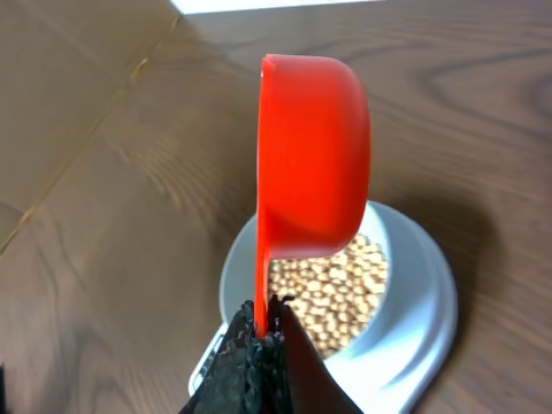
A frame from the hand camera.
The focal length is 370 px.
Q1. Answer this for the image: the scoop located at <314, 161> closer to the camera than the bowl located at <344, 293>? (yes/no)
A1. yes

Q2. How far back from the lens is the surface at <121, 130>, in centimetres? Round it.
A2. 75 cm from the camera.

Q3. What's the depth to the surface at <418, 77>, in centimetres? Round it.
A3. 37 cm, roughly.

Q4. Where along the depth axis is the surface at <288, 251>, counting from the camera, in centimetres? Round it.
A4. That's 9 cm.

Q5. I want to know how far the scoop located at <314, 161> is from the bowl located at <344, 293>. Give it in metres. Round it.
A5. Somewhere around 0.18 m.

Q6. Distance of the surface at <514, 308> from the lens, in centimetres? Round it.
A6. It's roughly 23 cm from the lens.

